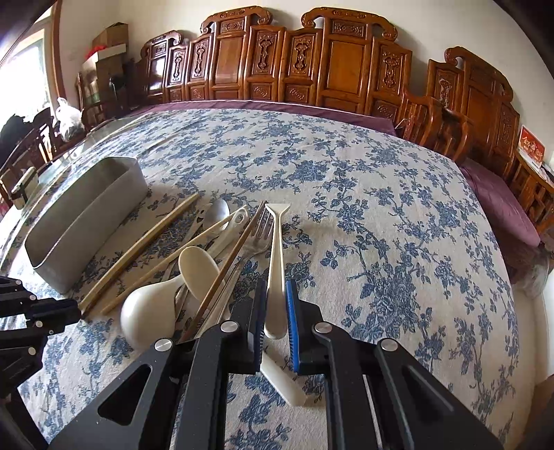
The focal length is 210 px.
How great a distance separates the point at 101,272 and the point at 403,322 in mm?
309

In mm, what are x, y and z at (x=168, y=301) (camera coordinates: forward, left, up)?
(145, 83, -53)

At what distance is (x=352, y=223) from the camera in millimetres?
230

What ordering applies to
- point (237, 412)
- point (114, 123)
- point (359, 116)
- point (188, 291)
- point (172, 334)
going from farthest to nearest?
point (359, 116) > point (114, 123) > point (188, 291) > point (172, 334) > point (237, 412)

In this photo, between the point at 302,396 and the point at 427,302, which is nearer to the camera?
the point at 302,396

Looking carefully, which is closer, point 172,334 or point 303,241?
point 172,334

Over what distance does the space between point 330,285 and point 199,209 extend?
0.168m

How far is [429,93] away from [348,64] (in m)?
0.455

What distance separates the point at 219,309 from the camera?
0.505ft

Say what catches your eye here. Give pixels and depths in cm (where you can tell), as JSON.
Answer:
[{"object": "fork", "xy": [263, 224], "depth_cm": 21.6}, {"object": "tray", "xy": [86, 222]}, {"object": "long white spoon handle", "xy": [275, 242]}, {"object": "purple cushion", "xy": [502, 207]}, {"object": "floral cloth", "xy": [381, 224], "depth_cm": 22.9}]

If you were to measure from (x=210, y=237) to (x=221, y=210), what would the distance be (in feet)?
0.112

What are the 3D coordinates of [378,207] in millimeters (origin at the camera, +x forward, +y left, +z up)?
(250, -133, 34)

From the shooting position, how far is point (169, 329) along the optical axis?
136 millimetres

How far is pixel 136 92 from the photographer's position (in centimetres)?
126.8

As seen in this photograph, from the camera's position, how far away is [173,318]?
0.465ft

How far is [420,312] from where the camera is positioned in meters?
0.155

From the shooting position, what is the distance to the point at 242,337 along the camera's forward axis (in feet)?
0.249

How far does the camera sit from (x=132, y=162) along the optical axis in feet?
0.794
